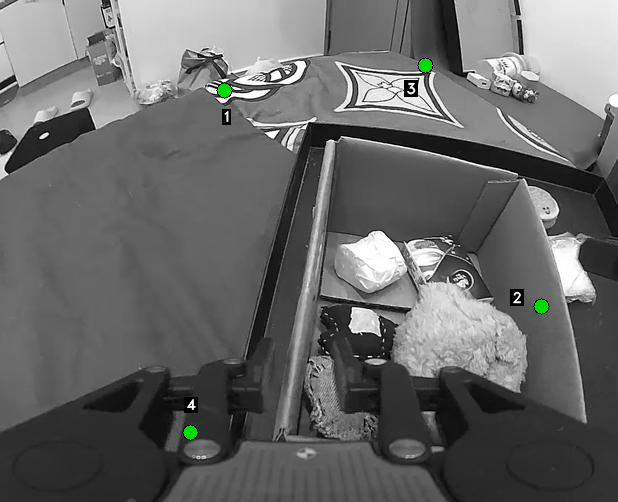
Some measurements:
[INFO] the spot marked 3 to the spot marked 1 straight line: 39.0 cm
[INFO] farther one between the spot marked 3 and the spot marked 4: The spot marked 3
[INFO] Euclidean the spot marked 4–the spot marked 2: 21.3 cm
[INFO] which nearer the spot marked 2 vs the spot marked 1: The spot marked 2
